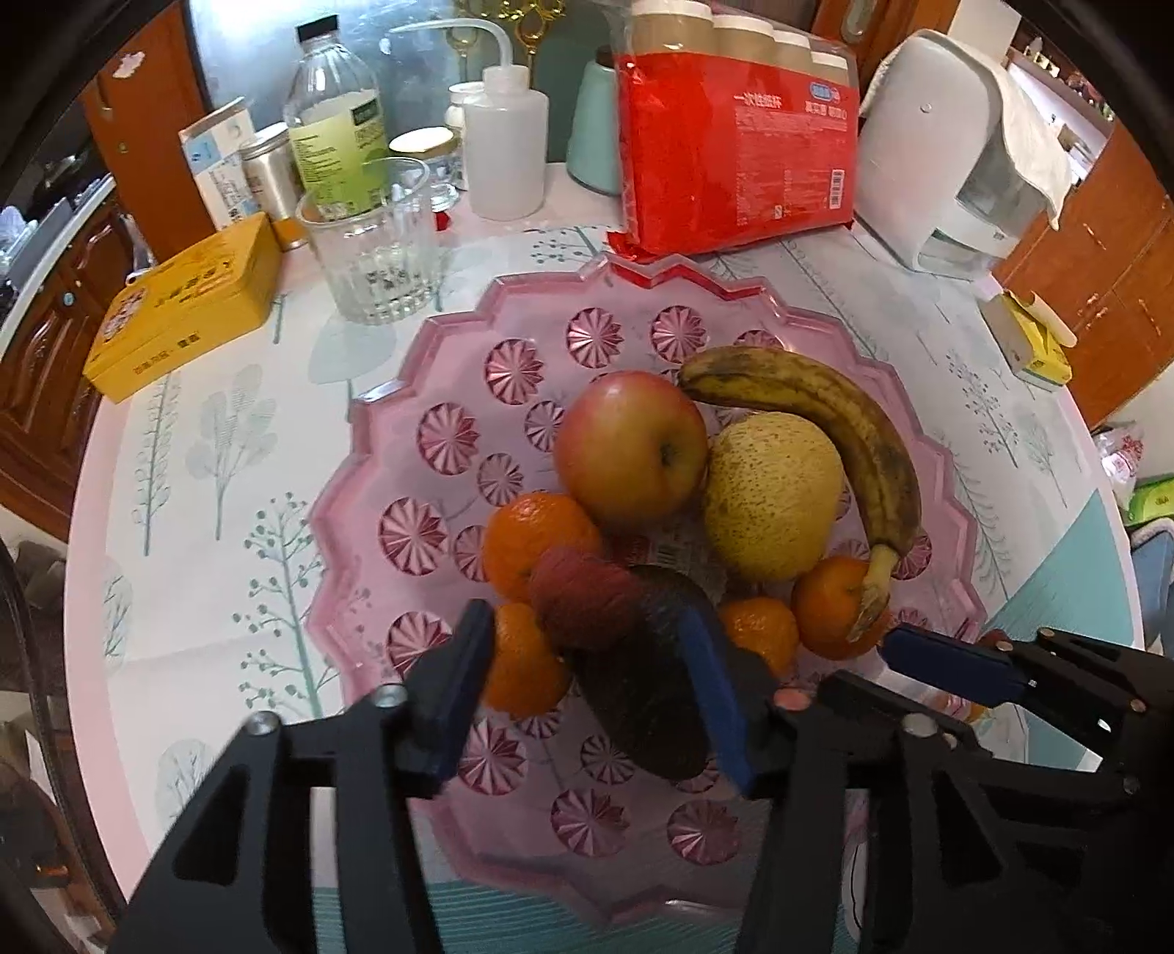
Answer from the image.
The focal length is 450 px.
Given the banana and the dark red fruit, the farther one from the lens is the banana.
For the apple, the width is 60 millimeters.
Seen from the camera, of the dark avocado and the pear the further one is the pear.
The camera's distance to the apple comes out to 161 millimeters.
